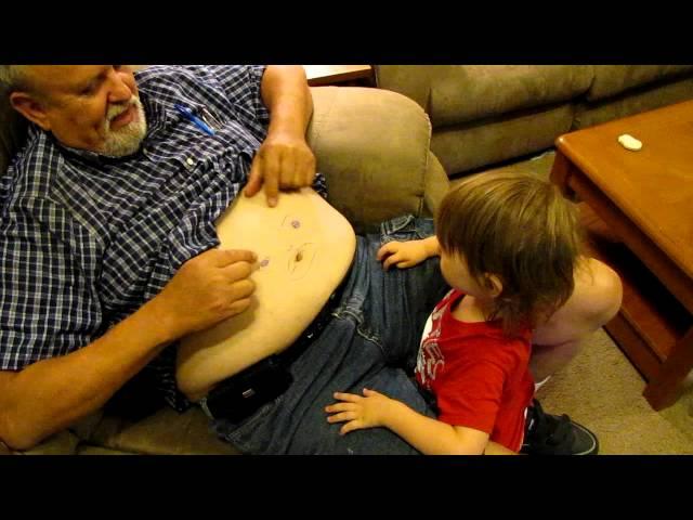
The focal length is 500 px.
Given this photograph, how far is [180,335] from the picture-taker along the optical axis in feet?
2.69

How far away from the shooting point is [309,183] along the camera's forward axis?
1044 millimetres

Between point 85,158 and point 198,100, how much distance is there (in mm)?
286

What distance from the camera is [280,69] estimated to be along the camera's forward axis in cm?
113

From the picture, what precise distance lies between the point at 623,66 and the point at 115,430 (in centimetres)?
197

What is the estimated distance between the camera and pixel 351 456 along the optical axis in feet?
2.72

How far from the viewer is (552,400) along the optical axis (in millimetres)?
1358

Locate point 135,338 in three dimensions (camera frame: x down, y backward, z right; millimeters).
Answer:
(124, -799, -334)

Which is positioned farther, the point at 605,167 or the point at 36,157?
the point at 605,167

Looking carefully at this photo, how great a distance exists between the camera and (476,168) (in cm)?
196

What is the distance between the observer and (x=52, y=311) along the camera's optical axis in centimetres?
81

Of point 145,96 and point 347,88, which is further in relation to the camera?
point 347,88

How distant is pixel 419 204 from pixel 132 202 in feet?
1.98

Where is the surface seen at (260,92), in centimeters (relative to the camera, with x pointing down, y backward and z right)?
(-39, -117, -20)

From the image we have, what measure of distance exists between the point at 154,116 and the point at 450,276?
67 centimetres

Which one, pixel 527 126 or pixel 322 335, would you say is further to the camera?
pixel 527 126

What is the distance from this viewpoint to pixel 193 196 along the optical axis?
0.97 metres

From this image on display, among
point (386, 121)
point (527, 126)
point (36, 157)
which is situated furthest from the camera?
point (527, 126)

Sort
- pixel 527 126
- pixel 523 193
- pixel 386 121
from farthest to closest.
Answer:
pixel 527 126 > pixel 386 121 > pixel 523 193

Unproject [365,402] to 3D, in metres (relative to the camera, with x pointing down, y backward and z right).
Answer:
(0.24, -0.86, 0.03)

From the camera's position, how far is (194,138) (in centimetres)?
102

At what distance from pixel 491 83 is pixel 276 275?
112 centimetres

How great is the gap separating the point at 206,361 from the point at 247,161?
435 mm
